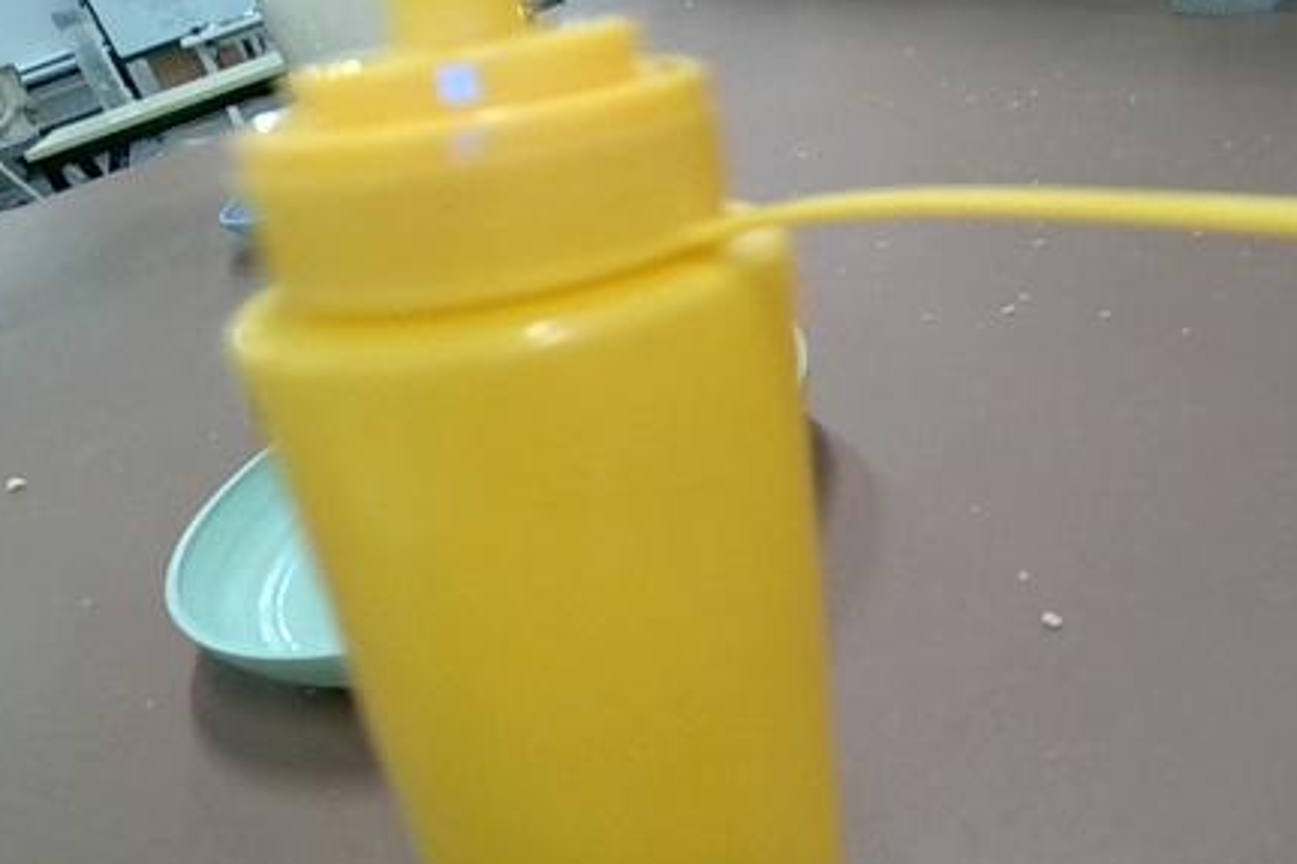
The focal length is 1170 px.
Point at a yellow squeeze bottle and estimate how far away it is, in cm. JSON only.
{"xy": [531, 407], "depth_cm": 7.2}
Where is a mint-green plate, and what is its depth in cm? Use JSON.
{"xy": [245, 582], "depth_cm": 34.8}
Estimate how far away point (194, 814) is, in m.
0.280
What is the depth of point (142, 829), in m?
0.281
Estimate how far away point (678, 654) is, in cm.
8.4
